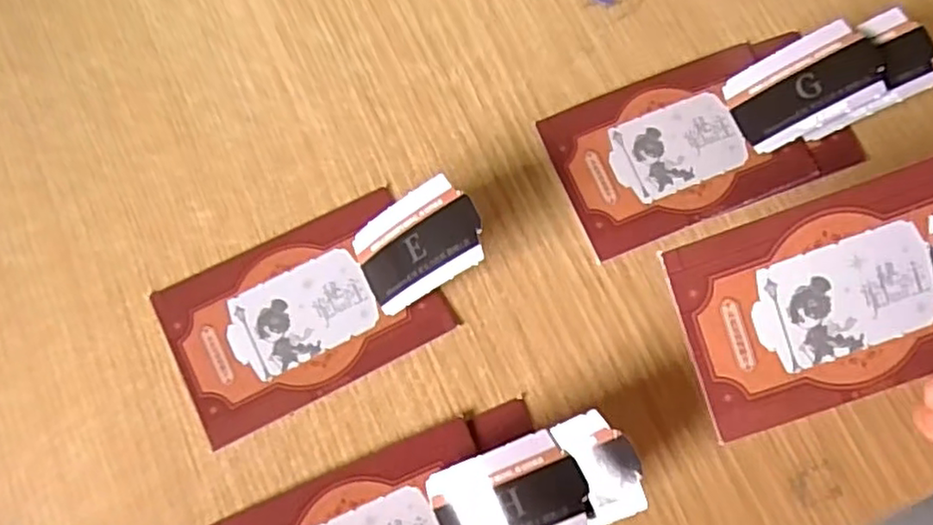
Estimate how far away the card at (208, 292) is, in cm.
21.1
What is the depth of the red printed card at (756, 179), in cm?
23.0
